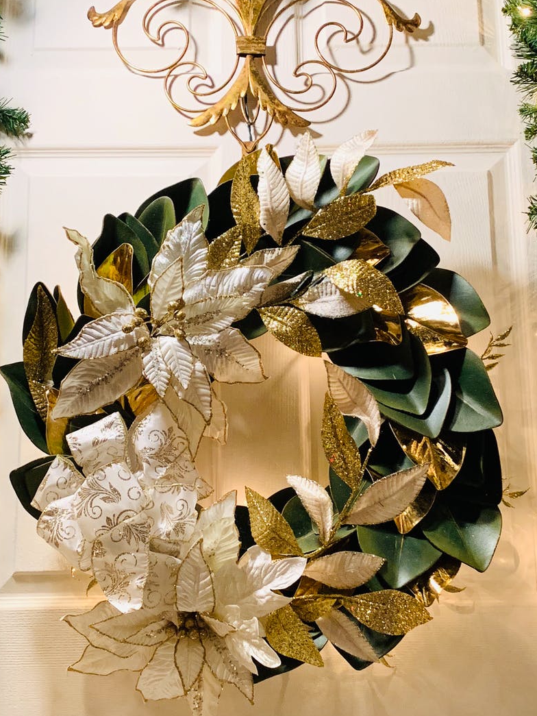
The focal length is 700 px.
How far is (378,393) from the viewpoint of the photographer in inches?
29.7

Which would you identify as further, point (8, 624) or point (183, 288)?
point (8, 624)

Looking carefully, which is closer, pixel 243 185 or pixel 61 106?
pixel 243 185

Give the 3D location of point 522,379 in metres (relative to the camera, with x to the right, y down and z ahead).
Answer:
(0.33, 0.03, 0.91)

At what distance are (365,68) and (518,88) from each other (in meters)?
0.21

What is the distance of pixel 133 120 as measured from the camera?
0.95m

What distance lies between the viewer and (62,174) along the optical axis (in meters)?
0.94

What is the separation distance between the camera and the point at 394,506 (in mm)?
719

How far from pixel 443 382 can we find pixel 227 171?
35 cm

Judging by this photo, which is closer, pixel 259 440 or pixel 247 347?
pixel 247 347

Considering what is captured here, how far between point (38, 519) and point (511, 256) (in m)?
0.67

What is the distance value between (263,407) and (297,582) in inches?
9.3

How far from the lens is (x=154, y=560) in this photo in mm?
663

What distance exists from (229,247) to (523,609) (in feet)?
1.84

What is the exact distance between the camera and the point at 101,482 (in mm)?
677

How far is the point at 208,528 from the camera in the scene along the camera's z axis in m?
0.68

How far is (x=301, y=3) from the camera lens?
972 millimetres

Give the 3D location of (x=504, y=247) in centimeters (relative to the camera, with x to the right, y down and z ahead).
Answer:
(31, -15, 95)

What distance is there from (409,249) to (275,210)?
0.15 meters

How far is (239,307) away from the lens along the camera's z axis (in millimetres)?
700

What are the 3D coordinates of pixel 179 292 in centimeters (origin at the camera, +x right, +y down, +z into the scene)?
(-9, -7, 70)
